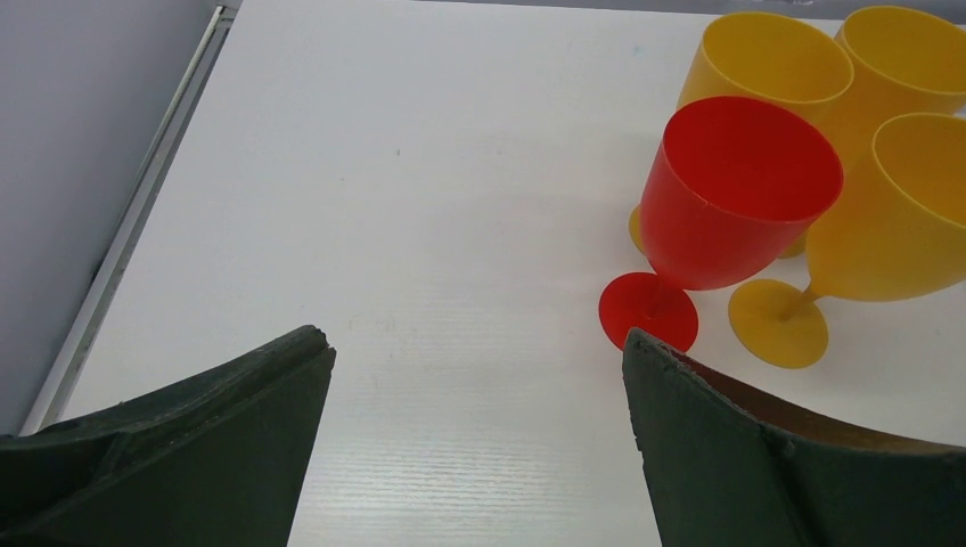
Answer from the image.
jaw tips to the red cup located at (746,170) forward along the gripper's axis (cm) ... 13.6
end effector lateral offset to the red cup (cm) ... right 14.4
